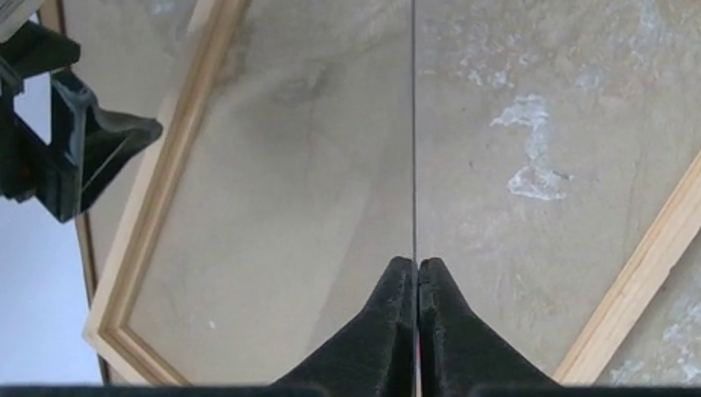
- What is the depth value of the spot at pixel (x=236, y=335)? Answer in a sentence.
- The z-distance from the camera to the spot at pixel (x=236, y=335) is 48.6 centimetres.
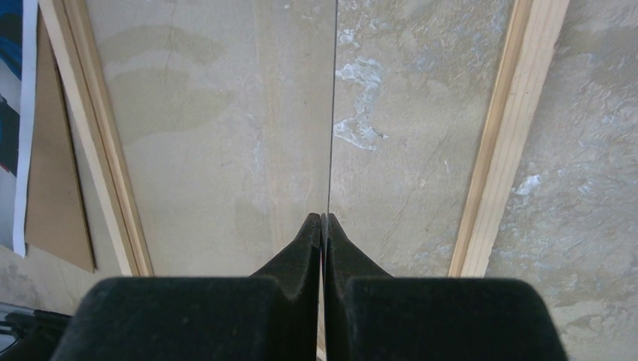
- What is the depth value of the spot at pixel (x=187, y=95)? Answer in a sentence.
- The z-distance from the camera to the spot at pixel (x=187, y=95) is 25.2 centimetres.
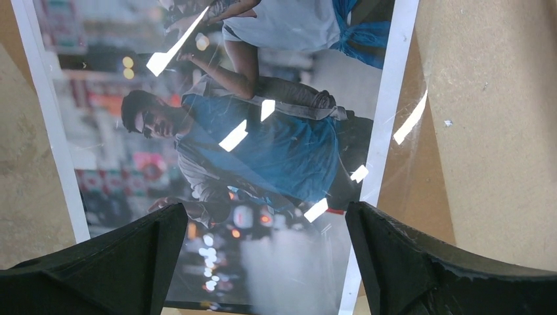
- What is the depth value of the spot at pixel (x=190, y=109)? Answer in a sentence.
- The z-distance from the camera to the spot at pixel (x=190, y=109) is 23.4 centimetres.
